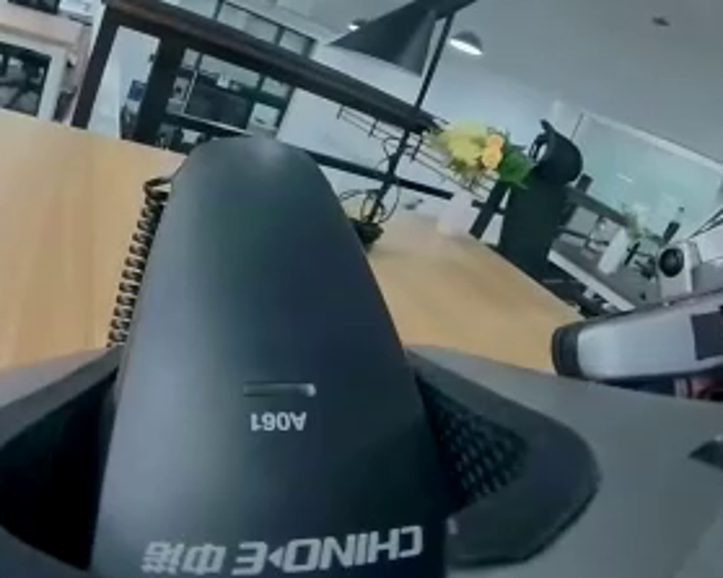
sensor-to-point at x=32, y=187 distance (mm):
329
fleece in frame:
No
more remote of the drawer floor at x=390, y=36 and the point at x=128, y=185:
Not in view
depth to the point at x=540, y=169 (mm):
1246
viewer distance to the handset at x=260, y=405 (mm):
80
